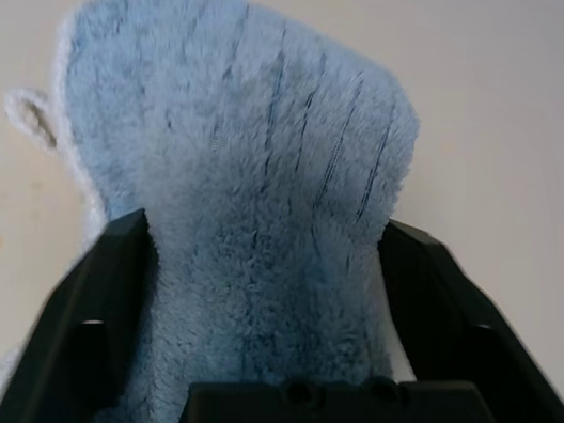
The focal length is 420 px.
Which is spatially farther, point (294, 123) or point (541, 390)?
point (294, 123)

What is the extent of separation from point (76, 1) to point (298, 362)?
0.181 m

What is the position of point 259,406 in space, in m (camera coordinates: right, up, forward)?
(-0.004, -0.030, 0.064)

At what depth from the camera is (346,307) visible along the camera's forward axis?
4.54 inches

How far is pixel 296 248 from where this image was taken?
0.382 ft

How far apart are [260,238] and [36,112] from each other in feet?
0.364

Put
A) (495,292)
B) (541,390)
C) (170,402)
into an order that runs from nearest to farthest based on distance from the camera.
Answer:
(541,390) → (170,402) → (495,292)

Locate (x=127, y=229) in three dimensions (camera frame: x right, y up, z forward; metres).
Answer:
(-0.039, -0.004, 0.103)

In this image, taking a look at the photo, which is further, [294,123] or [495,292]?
[495,292]

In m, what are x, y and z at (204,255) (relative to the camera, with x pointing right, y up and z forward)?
(-0.021, -0.012, 0.113)

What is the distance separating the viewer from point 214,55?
0.123m

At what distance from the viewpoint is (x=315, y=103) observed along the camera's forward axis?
0.122m

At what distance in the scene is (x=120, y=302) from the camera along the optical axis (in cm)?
9.0

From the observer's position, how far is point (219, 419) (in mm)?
62

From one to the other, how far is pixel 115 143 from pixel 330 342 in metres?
0.084

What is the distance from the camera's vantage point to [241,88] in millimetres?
120

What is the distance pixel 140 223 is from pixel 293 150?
1.84 inches

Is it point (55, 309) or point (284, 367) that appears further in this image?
point (284, 367)

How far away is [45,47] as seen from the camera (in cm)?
17.3

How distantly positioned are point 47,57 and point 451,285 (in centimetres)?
17.8

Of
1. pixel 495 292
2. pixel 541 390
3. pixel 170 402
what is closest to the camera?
pixel 541 390

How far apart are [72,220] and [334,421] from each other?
0.133 m

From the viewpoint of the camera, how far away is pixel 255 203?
0.383 feet
